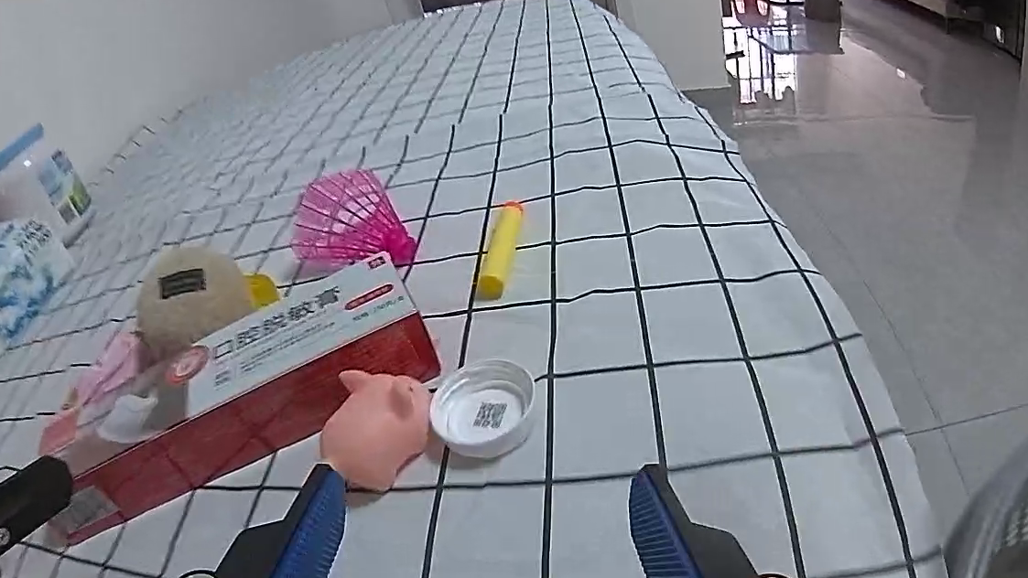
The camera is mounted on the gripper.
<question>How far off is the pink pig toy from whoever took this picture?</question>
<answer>approx. 19.3cm</answer>
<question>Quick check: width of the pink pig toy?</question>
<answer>approx. 3.6cm</answer>
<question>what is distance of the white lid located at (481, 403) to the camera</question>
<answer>approx. 22.2cm</answer>
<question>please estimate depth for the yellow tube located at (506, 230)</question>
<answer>approx. 29.0cm</answer>
